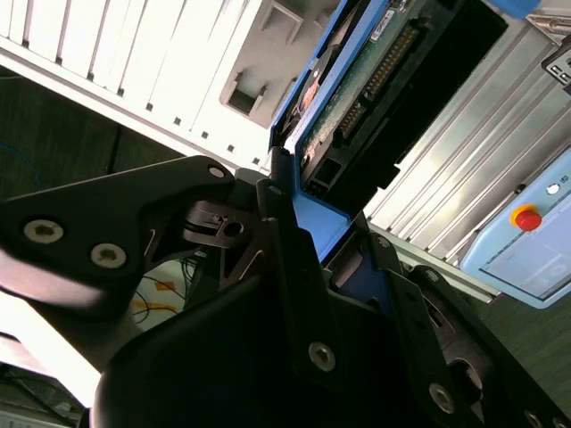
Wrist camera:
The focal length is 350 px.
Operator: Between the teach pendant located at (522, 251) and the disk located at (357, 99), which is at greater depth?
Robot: teach pendant
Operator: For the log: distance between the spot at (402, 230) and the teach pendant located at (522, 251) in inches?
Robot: 7.0
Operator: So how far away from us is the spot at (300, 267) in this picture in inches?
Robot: 3.5
